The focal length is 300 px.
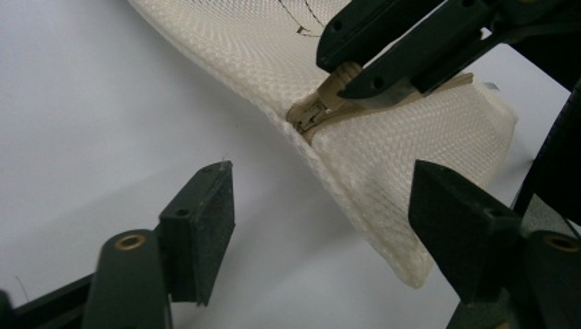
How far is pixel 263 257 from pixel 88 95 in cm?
11.6

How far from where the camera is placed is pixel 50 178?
0.118 meters

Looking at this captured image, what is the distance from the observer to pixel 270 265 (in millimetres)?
131

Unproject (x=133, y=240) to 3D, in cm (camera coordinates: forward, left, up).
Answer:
(6.6, 3.5, -1.7)

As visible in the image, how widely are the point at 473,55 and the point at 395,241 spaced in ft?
0.197

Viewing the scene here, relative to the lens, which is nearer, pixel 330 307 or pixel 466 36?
pixel 466 36

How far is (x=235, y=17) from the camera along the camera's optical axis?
0.665 feet

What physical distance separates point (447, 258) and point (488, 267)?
1.3 centimetres

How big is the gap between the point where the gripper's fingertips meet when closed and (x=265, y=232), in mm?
41

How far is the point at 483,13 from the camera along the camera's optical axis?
0.071 metres

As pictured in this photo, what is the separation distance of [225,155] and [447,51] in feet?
0.360

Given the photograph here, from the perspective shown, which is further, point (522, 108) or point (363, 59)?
point (522, 108)

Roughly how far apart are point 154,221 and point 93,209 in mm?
23

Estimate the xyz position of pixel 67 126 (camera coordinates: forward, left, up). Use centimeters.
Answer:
(13.3, 10.0, 1.7)

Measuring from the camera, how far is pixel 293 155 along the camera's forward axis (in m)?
0.171

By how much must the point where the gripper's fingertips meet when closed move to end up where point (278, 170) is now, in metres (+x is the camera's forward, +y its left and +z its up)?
(0.047, 0.016, 0.004)

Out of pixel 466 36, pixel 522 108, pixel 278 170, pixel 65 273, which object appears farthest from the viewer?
pixel 522 108

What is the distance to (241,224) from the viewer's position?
13.7 centimetres

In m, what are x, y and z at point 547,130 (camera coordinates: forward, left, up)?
(0.311, -0.270, 0.036)

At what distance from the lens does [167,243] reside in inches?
2.64

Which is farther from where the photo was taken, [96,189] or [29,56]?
[29,56]

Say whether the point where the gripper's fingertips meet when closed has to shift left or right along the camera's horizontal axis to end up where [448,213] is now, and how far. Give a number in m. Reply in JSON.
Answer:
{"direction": "right", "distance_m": 0.032}

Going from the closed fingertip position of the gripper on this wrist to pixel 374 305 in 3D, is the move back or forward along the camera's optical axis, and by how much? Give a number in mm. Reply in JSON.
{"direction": "forward", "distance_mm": 26}

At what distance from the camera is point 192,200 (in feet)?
0.242

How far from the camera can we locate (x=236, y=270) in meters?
0.124

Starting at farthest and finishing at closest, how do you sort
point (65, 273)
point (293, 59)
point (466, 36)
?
point (293, 59)
point (65, 273)
point (466, 36)

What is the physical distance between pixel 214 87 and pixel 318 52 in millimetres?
102
